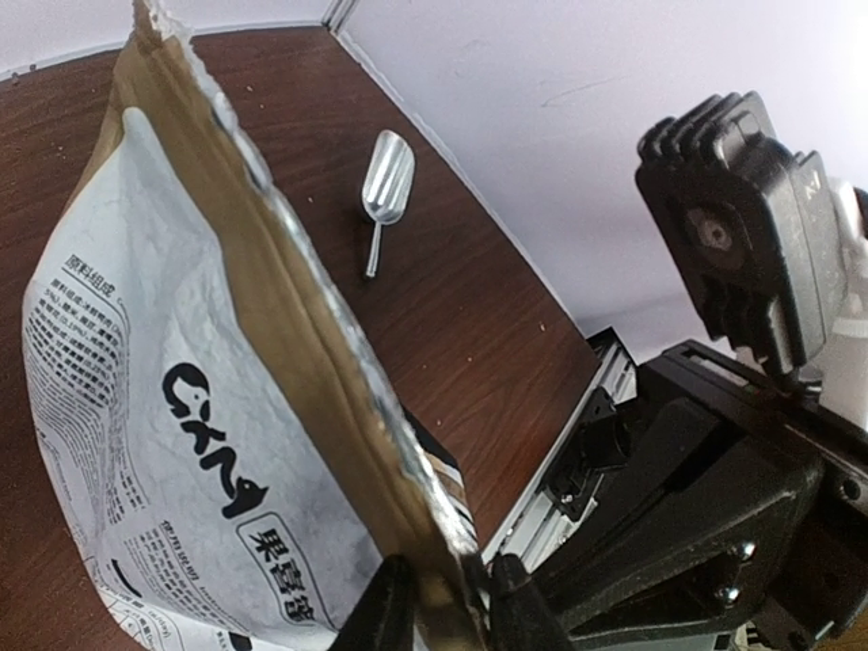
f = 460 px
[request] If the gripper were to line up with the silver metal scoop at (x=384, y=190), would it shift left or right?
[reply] Left.
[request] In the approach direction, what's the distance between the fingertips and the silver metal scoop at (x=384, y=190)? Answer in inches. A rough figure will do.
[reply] 17 in.
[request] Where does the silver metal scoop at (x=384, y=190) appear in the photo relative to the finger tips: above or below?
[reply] Above.
